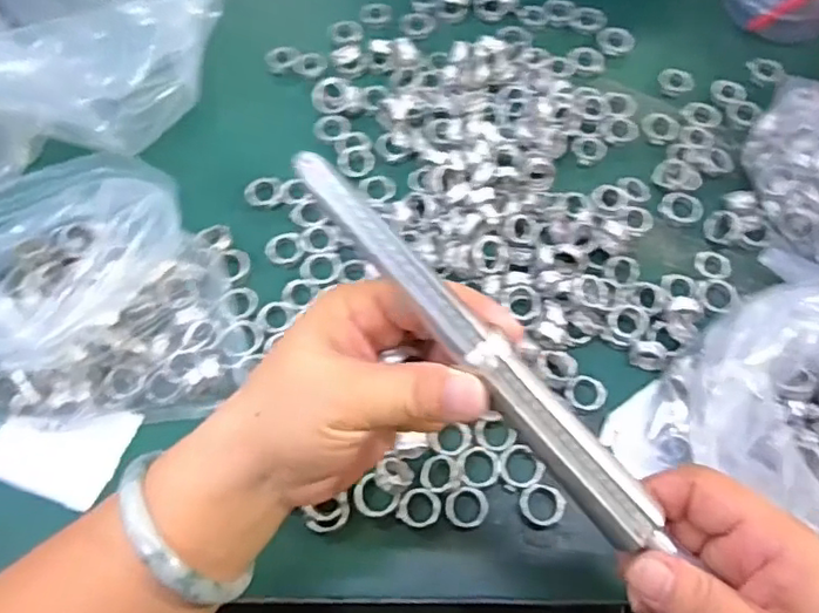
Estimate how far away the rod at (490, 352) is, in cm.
23.4
